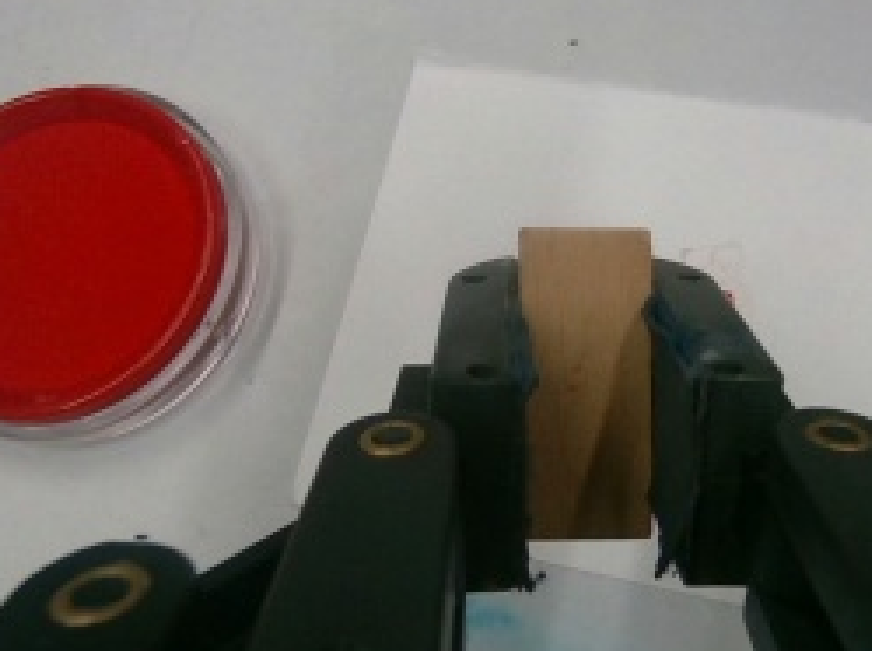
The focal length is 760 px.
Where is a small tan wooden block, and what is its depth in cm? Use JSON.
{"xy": [583, 264], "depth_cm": 9.6}
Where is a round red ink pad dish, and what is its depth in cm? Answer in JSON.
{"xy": [68, 257], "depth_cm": 16.0}
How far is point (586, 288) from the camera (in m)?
0.10
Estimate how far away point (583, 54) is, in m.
0.17
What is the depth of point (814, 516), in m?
0.07
